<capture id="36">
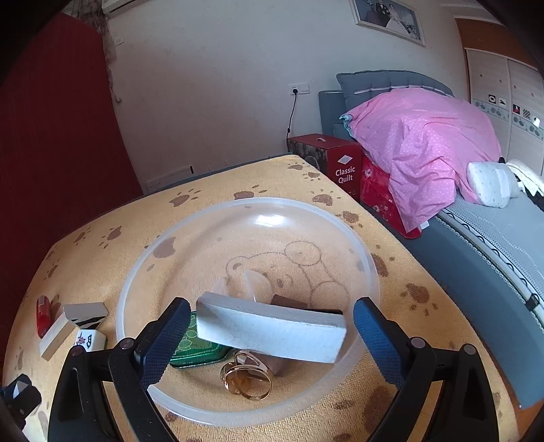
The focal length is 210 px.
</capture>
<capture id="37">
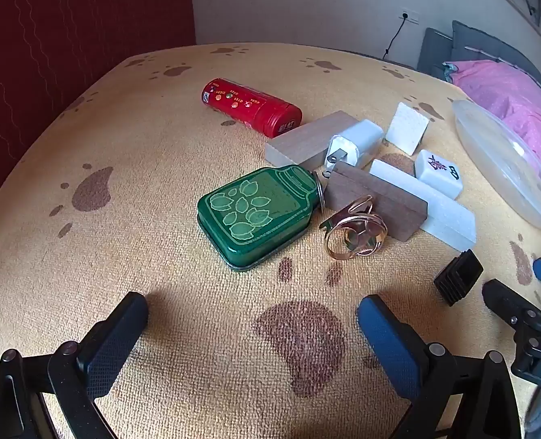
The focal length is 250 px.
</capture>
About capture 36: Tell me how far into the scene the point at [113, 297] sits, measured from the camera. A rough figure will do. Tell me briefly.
Close to 8 inches.

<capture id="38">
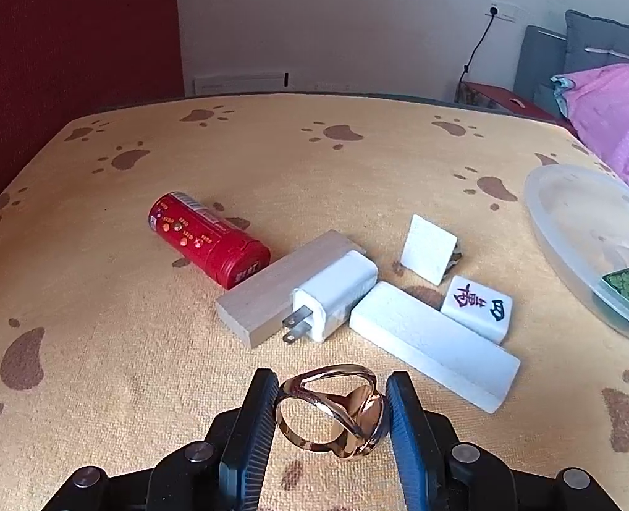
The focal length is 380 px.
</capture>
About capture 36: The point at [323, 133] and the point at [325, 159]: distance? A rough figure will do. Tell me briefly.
~23 inches

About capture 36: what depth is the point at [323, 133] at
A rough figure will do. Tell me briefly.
Roughly 60 inches.

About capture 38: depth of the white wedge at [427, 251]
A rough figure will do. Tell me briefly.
Roughly 9 inches.

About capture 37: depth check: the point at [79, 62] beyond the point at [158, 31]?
no

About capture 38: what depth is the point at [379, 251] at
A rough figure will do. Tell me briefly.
Estimated at 10 inches.

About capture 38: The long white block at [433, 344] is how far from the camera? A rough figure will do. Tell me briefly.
7 inches.

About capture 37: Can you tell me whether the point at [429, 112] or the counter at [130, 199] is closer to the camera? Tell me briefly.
The counter at [130, 199], it seems.

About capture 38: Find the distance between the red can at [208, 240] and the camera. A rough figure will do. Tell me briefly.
Around 8 inches.

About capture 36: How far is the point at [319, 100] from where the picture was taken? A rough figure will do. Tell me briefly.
Depth: 54 inches.

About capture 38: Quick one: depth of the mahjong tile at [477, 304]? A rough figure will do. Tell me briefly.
Estimated at 8 inches.

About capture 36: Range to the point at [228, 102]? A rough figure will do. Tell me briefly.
Depth: 49 inches.

